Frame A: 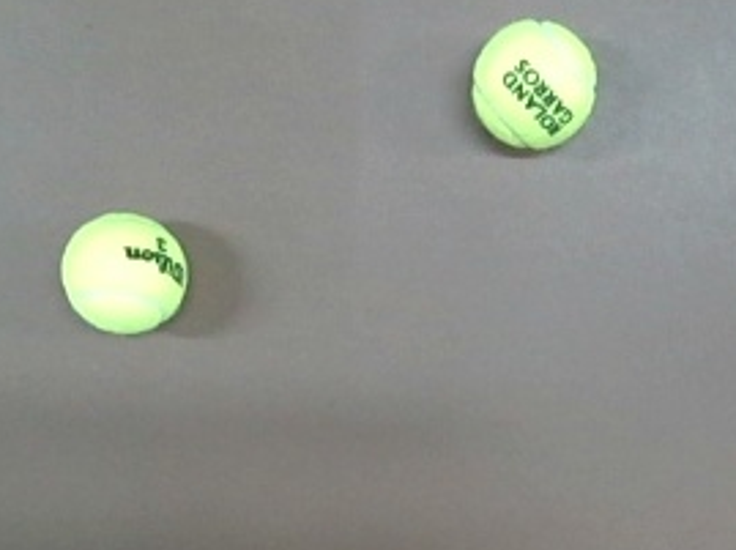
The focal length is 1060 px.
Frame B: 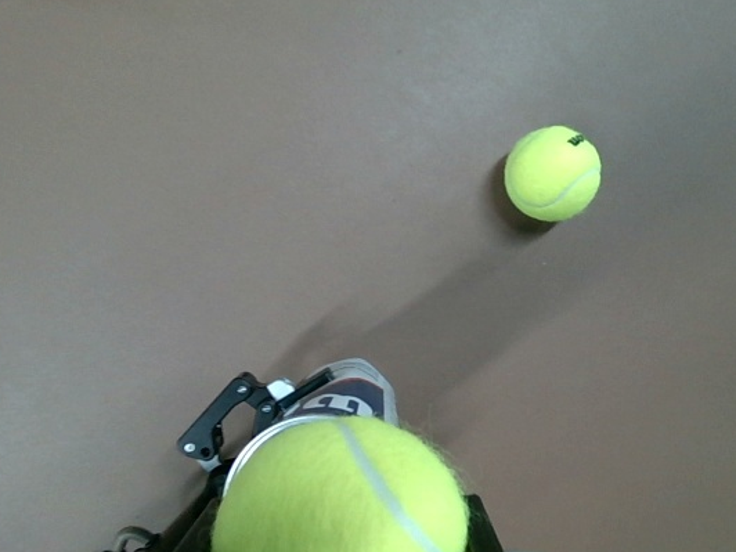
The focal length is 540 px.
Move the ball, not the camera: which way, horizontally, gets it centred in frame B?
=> Left
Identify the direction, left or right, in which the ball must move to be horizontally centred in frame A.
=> Left
